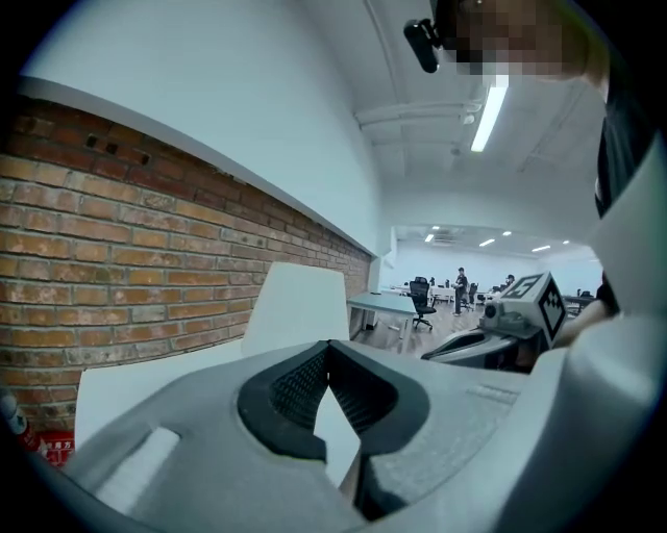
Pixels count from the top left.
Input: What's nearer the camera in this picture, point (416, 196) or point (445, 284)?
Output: point (416, 196)
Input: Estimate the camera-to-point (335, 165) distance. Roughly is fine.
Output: roughly 1.0 m
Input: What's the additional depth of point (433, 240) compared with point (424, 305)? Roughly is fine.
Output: roughly 1.9 m
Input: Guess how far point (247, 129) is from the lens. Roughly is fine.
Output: roughly 0.4 m
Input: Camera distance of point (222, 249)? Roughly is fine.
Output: roughly 0.5 m
